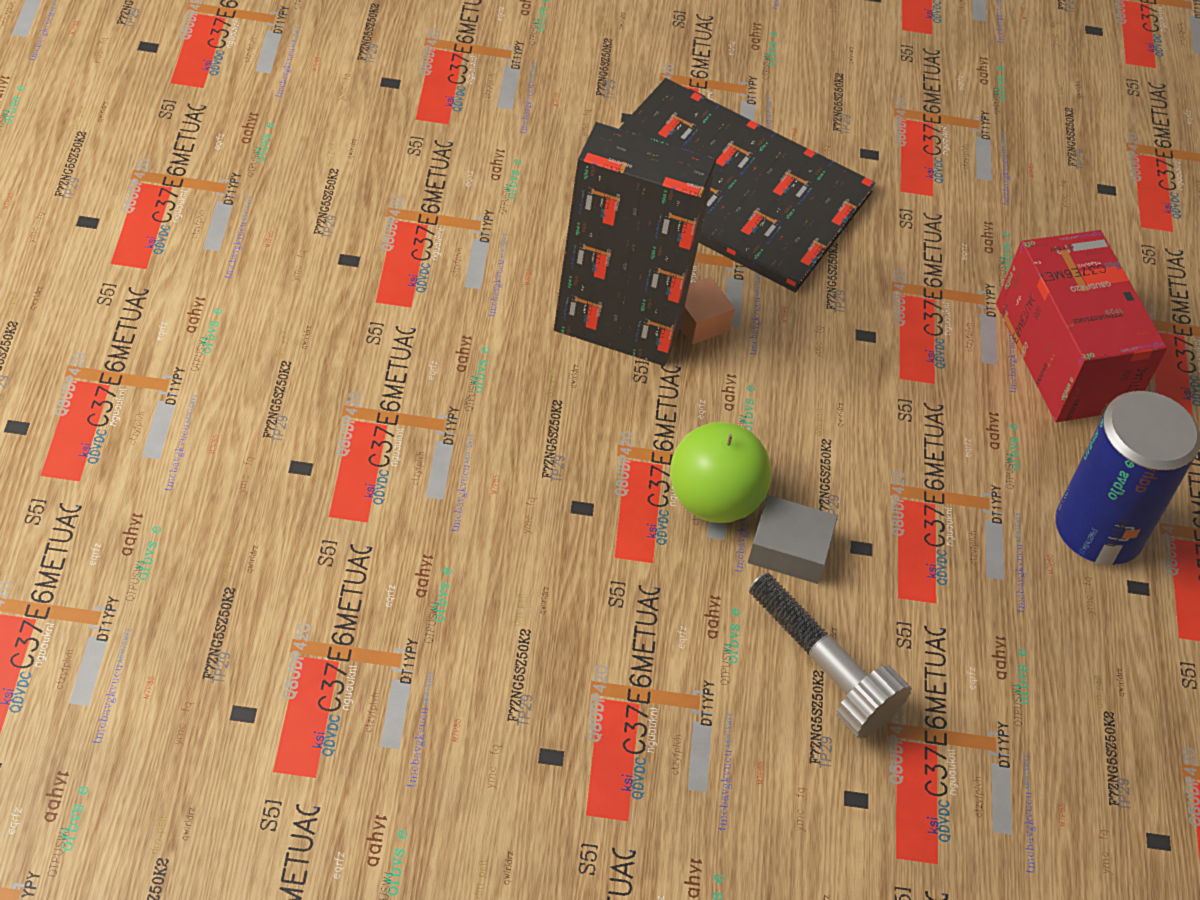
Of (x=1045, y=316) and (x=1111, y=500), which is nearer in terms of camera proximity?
(x=1111, y=500)

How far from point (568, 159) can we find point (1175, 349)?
0.49 m

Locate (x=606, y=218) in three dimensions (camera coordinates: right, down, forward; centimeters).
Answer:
(0.4, -15.9, 140.6)

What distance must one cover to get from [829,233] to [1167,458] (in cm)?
35.8

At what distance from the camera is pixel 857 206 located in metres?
1.61

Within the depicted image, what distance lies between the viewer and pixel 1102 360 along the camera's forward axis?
1.46m

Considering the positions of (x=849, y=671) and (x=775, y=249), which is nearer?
(x=849, y=671)

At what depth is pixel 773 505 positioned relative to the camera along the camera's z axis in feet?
4.62

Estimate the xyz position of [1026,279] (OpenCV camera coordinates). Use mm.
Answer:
(318, -127, 1523)

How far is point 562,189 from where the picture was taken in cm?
160.3

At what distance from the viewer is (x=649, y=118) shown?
64.80 inches

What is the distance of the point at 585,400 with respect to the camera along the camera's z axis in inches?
58.18

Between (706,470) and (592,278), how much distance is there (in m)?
0.17

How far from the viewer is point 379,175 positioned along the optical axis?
1.59m

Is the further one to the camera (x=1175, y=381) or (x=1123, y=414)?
(x=1175, y=381)

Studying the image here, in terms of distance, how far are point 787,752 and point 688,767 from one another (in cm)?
6.7

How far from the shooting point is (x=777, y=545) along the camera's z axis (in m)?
1.39
